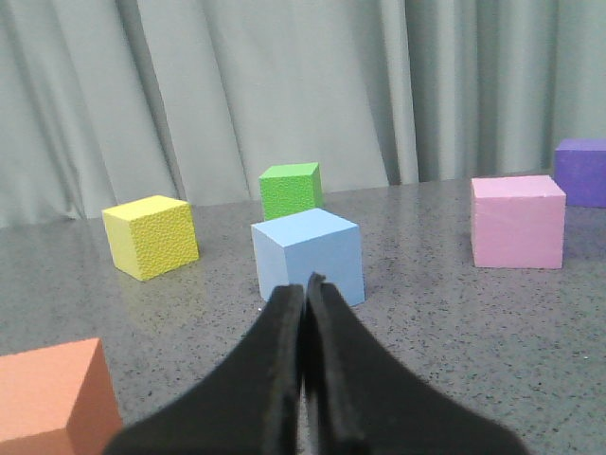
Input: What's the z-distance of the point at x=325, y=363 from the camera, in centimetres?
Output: 8cm
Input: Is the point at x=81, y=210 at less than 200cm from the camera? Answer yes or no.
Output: Yes
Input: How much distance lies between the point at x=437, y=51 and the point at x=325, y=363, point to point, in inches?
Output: 24in
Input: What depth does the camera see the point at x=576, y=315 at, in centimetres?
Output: 30cm
